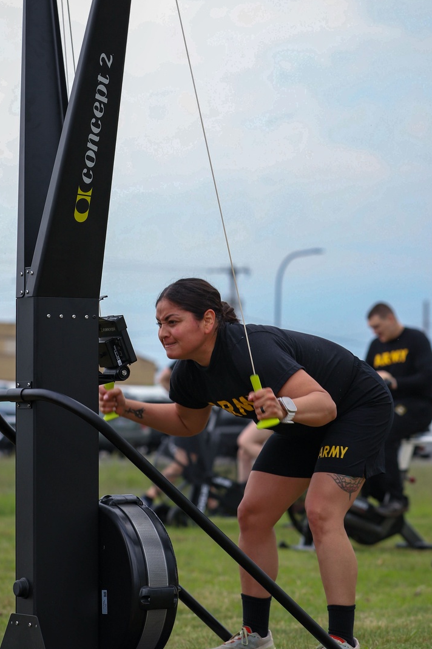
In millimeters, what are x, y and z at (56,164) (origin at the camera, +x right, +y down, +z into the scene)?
(-584, -585, 3690)

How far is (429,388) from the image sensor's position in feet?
28.3

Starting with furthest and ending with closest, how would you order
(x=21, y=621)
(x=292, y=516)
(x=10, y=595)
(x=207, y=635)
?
(x=292, y=516) > (x=10, y=595) > (x=207, y=635) > (x=21, y=621)

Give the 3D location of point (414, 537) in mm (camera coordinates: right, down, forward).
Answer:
(1804, 1933, 9222)

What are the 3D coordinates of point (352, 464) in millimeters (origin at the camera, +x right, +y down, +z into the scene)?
(543, 554, 4027)

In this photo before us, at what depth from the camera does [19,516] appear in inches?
144

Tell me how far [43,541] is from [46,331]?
74 cm

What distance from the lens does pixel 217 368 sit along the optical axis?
4.02 m

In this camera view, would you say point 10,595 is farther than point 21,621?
Yes

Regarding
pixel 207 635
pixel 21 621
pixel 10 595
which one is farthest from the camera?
pixel 10 595

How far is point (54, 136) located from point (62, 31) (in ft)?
1.62

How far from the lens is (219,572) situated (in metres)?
7.59

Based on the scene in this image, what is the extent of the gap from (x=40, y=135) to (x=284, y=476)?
5.60ft

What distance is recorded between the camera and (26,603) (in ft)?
11.7

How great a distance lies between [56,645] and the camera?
3.55m

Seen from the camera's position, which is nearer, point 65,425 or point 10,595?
point 65,425

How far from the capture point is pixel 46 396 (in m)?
3.45

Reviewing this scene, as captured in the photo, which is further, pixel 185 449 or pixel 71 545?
pixel 185 449

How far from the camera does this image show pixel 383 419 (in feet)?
13.8

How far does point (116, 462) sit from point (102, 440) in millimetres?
1580

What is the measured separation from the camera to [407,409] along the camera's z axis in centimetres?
869

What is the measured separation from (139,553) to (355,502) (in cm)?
501

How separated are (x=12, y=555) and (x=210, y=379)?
4905mm
